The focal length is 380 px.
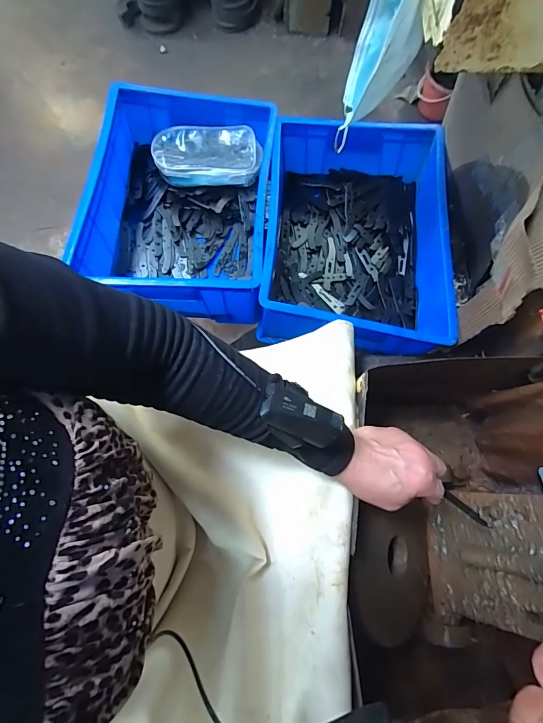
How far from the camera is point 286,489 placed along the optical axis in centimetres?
45.6

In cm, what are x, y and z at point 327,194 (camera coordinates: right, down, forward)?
(11.3, -34.0, 77.3)

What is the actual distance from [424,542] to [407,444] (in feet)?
0.78

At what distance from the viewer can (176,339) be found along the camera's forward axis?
30.2 cm

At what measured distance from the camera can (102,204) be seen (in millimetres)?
653

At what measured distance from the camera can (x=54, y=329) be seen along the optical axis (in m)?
0.23

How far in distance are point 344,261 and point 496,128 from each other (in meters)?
0.29

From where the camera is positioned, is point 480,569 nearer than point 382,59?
No

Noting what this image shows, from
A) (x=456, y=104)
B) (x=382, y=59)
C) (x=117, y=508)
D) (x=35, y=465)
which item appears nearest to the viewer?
(x=35, y=465)

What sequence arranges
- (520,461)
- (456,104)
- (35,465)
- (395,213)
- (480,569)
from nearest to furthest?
(35,465) → (480,569) → (520,461) → (456,104) → (395,213)

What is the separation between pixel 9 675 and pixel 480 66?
571mm

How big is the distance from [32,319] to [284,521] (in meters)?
0.35

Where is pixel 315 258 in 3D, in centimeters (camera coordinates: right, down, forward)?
(8.5, -19.9, 73.2)

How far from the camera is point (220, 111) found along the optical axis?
27.76 inches

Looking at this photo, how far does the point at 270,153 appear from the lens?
0.66m

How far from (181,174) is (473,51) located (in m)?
0.52

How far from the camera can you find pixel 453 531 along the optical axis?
1.692ft

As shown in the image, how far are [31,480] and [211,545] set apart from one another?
312mm

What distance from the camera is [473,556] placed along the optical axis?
472mm

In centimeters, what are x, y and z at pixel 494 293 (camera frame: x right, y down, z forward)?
(29.1, -8.9, 49.4)

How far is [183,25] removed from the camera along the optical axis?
172.0 centimetres

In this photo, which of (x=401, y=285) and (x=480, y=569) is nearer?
(x=480, y=569)

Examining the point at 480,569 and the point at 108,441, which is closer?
the point at 108,441
